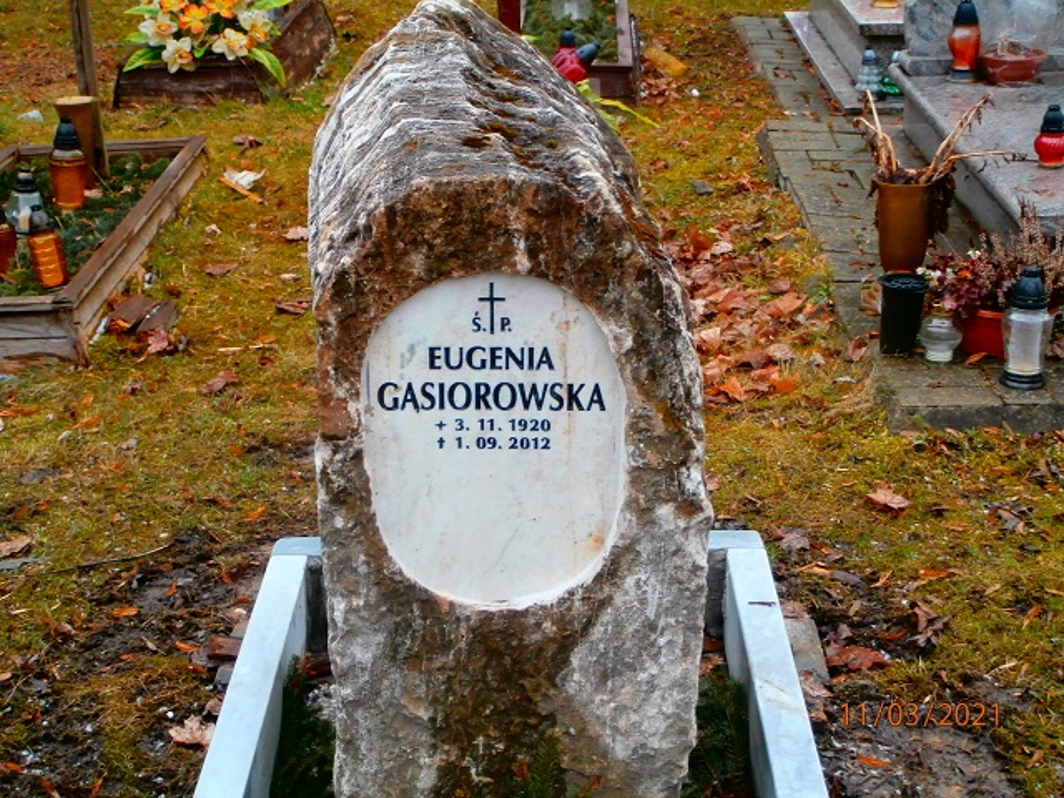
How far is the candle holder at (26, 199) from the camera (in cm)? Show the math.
Opposite edges: (33, 173), (16, 232)
Real size ≈ 15.4 cm
Apparent size = √((33 - 16)² + (232 - 173)²) = 61 px
Focal length ≈ 1750 px
Depth = focal length · real size / apparent size = 1750 · 15.4 / 61 = 441.8 cm
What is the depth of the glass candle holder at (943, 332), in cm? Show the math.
Opposite edges: (937, 307), (937, 363)
Real size ≈ 11.3 cm
Apparent size = 363 - 307 = 56 px
Depth = focal length · real size / apparent size = 1750 · 11.3 / 56 = 353.1 cm
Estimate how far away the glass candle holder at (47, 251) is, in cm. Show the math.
Opposite edges: (36, 203), (54, 288)
Real size ≈ 19.6 cm
Apparent size = √((54 - 36)² + (288 - 203)²) = 87 px
Depth = focal length · real size / apparent size = 1750 · 19.6 / 87 = 394.3 cm
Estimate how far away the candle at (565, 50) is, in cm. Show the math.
Opposite edges: (571, 29), (557, 67)
Real size ≈ 15.7 cm
Apparent size = √((571 - 557)² + (67 - 29)²) = 40 px
Depth = focal length · real size / apparent size = 1750 · 15.7 / 40 = 686.9 cm
